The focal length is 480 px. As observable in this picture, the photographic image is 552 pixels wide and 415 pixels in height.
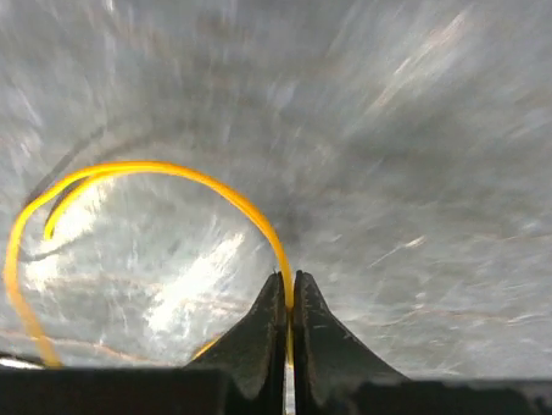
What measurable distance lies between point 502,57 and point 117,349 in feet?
0.52

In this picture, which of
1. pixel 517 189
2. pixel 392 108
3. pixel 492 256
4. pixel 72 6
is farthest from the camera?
pixel 492 256

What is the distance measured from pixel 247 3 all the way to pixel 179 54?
0.02 metres

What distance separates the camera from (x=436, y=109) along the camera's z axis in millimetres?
122

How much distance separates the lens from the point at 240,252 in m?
0.15

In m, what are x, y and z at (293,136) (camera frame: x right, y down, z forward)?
(0.004, -0.018, 0.122)

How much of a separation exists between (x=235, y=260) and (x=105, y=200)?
44mm

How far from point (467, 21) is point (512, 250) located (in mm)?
94

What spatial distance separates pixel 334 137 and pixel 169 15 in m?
0.05

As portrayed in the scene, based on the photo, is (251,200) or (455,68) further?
(251,200)

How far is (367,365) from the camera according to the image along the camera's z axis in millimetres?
79

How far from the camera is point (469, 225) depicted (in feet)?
0.51

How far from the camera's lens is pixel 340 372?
0.08 m

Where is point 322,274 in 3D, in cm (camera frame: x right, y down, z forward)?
(1.6, 2.3, 16.3)

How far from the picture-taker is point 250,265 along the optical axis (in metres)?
0.15

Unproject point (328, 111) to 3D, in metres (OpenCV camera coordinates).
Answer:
(0.013, -0.024, 0.119)

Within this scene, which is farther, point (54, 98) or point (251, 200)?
point (251, 200)

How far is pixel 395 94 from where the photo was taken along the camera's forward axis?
11.8cm

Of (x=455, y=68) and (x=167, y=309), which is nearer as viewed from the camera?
(x=455, y=68)

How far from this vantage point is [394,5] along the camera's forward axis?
0.10m

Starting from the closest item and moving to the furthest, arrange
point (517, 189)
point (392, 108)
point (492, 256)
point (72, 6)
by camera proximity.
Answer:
1. point (72, 6)
2. point (392, 108)
3. point (517, 189)
4. point (492, 256)

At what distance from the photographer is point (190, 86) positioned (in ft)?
0.36

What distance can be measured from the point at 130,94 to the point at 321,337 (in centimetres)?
6.8
